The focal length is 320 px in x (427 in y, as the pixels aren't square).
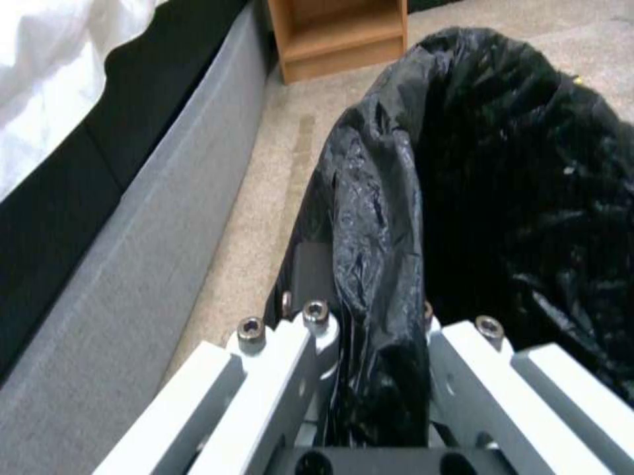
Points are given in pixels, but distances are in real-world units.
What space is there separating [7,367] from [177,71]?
45.0cm

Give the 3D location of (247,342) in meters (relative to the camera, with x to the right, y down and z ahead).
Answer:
(-0.020, 0.023, 0.092)

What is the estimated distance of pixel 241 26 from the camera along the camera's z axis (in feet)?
2.962

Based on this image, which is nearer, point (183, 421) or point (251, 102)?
point (183, 421)

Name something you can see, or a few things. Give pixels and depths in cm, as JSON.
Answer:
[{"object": "black bag", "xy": [515, 198], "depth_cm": 18.7}]

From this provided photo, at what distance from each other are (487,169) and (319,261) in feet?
0.400

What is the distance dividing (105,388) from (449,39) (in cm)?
45.5

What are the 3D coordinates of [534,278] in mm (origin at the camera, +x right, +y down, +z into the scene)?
(134, 19, 197)

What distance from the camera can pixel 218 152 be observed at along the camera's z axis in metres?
0.674

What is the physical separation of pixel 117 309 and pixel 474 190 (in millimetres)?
427

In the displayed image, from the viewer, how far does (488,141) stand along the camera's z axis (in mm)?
172

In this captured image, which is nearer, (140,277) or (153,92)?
(140,277)

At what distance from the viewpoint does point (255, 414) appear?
70 millimetres

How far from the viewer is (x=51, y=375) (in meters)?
0.332

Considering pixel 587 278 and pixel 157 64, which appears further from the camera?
pixel 157 64

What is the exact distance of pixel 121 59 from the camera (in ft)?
1.531

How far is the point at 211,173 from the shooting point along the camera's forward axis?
63.8cm

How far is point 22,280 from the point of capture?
0.321 metres
